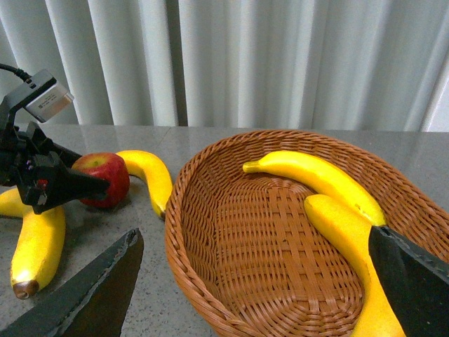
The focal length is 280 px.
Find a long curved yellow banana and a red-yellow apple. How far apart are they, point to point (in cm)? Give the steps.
Long curved yellow banana: pixel (307, 168), depth ≈ 37.5 cm
Red-yellow apple: pixel (105, 165), depth ≈ 35.2 cm
Offset across the image ≈ 26.2 cm
Depth offset = 37.5 − 35.2 = 2.3 cm
Total distance = √(offset across the image² + depth offset²) = √(26.2² + 2.3²) = 26.3 cm
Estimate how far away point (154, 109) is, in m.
0.646
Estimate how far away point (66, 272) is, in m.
0.280
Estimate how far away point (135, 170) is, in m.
0.417
